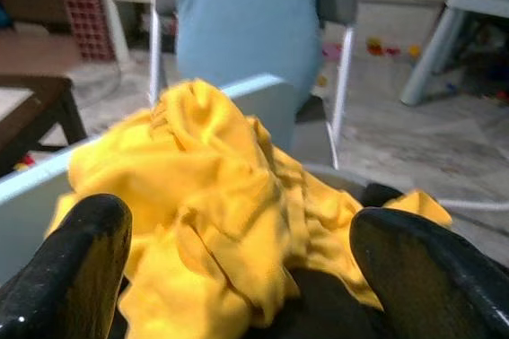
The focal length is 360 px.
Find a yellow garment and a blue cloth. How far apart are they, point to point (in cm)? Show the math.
Yellow garment: at (228, 212), depth ≈ 19.4 cm
Blue cloth: at (241, 31), depth ≈ 72.0 cm
Gap in the image plane ≈ 35.6 cm
Depth gap = 72.0 − 19.4 = 52.6 cm
Straight-line distance = √(gap in the image plane² + depth gap²) = √(35.6² + 52.6²) = 63.5 cm
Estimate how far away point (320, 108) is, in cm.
85.1
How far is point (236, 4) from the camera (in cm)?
70.7
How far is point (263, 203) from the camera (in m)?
0.196
